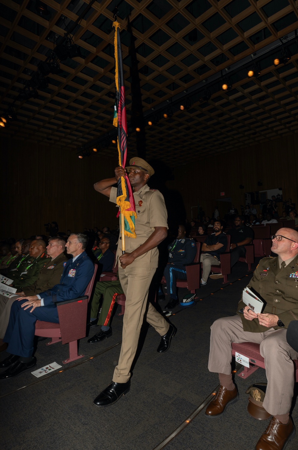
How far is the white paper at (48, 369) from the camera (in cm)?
215.2
